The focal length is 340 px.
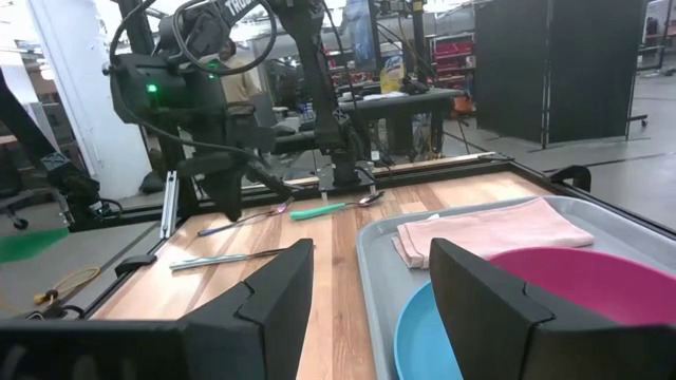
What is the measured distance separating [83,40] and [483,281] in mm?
4381

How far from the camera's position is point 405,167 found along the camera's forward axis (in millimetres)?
831

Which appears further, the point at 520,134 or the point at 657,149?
the point at 520,134

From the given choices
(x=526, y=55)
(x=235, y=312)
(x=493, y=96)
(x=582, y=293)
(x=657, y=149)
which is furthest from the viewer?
(x=493, y=96)

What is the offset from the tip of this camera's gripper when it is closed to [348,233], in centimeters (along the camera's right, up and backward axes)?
(0.5, -5.3, -47.0)

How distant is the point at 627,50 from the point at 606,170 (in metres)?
1.290

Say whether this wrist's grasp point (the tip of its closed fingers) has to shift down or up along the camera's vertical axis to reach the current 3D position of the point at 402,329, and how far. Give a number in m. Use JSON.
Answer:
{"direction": "down", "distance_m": 0.104}

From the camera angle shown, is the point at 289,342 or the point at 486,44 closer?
the point at 289,342

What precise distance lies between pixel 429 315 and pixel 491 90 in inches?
165.81

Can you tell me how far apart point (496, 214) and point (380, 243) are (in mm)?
186

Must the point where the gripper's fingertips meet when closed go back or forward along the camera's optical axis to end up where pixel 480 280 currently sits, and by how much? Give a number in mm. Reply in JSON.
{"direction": "back", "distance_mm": 34}

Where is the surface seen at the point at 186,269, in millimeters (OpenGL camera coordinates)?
(-240, -123, -538)

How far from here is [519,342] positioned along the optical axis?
0.062 meters

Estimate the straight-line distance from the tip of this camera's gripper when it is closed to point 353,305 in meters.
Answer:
0.308

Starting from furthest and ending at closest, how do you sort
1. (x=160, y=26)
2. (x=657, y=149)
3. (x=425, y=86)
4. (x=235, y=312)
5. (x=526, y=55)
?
(x=526, y=55), (x=657, y=149), (x=425, y=86), (x=160, y=26), (x=235, y=312)

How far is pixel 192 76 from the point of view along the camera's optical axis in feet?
1.350

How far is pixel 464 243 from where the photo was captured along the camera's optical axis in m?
0.470

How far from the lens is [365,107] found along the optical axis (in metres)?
1.297

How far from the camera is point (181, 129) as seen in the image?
1.390ft

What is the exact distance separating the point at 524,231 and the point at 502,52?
3.899 meters

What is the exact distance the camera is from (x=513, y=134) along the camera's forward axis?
377.1 centimetres

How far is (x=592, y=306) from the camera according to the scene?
32.7cm

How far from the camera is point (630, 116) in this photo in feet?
10.567

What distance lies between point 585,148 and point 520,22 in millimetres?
1401

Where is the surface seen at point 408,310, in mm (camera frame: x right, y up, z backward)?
(64, -110, -315)

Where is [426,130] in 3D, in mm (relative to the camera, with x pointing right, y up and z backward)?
(377, 263, -1474)

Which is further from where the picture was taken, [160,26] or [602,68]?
[602,68]
